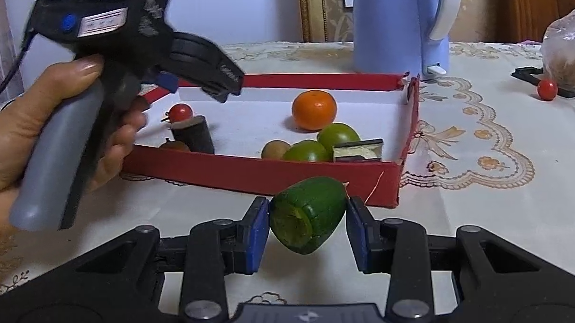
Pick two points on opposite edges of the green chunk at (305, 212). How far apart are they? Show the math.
True size ≈ 3.4 cm
Edges: (278, 240), (337, 181)
Apparent size = √((337 - 278)² + (240 - 181)²) = 83 px
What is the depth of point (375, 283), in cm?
16.7
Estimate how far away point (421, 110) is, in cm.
37.2
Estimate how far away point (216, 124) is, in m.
0.38
